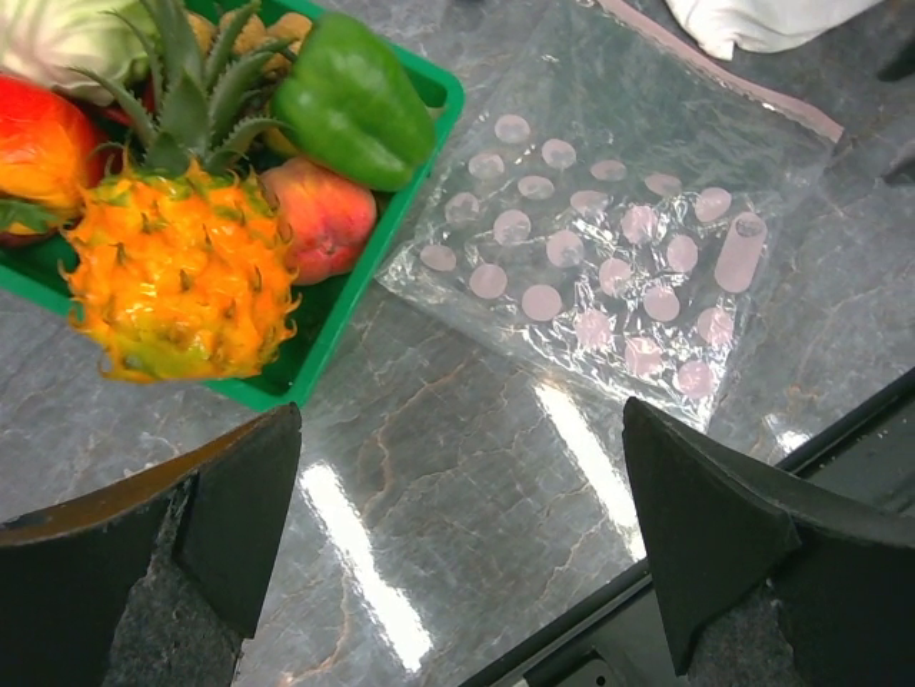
Sideways, where's the peach compared to the fingertips?
A) 7.8 cm to the right
B) 7.8 cm to the left
Answer: B
Can you see if the pale green cabbage is left of the fingertips?
A) Yes
B) No
Answer: A
How far forward until the jaws are level with the green tray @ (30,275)?
A) 15.7 cm
B) 6.2 cm
C) 9.9 cm
Answer: A
